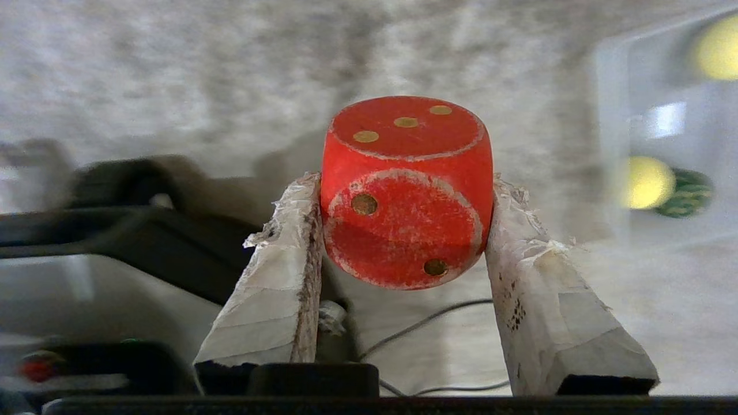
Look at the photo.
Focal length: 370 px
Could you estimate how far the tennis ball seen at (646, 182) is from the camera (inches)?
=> 17.3 in
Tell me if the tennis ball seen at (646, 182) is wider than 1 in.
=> yes
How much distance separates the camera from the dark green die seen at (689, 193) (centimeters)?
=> 45.1 cm
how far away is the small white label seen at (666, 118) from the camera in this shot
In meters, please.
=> 0.450 m
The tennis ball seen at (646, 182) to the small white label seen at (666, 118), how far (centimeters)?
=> 8.7 cm
